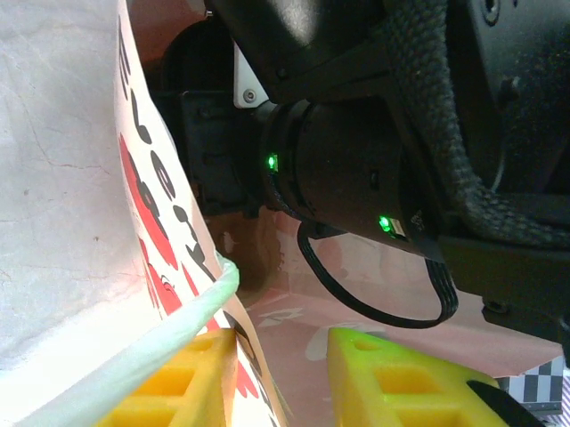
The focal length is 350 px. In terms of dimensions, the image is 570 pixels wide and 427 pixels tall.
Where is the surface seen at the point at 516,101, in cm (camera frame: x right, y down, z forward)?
(4.9, -2.4, 7.2)

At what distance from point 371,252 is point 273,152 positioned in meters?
0.210

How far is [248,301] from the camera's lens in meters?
0.342

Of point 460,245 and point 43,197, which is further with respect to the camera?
point 43,197

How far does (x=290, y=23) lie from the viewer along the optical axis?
0.254 ft

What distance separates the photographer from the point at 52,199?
0.272m

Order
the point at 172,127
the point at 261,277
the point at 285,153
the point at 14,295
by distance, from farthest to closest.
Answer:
the point at 261,277 → the point at 14,295 → the point at 172,127 → the point at 285,153

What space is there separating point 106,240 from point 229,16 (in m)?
0.254

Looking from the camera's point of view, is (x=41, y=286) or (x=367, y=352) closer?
(x=367, y=352)

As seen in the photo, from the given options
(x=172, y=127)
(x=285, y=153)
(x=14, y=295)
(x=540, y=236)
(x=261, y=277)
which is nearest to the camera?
(x=540, y=236)

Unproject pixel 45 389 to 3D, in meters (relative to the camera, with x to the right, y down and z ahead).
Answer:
(-0.177, 0.132, 0.262)

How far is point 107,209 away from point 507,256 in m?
0.294

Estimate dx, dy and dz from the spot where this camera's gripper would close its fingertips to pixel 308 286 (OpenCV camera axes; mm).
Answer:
(28, 37, 260)

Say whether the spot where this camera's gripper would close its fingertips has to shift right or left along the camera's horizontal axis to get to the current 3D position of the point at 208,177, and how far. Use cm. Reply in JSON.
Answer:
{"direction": "left", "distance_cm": 3.6}

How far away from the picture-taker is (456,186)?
69mm

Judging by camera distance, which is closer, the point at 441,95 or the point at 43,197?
the point at 441,95

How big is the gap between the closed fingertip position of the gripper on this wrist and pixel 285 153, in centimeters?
7.1

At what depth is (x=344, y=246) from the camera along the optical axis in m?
0.336

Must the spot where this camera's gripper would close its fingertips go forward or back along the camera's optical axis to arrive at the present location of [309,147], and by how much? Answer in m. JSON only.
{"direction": "forward", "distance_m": 0.026}

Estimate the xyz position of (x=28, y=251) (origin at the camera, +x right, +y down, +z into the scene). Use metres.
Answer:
(-0.190, 0.028, 0.262)

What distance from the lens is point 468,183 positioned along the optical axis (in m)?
0.068

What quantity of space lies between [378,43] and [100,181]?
277mm

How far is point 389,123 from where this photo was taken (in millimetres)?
88

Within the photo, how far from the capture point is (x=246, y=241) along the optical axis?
0.340m

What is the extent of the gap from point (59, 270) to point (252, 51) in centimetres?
26.2

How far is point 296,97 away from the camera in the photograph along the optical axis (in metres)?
0.092

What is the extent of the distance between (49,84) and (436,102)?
310 mm
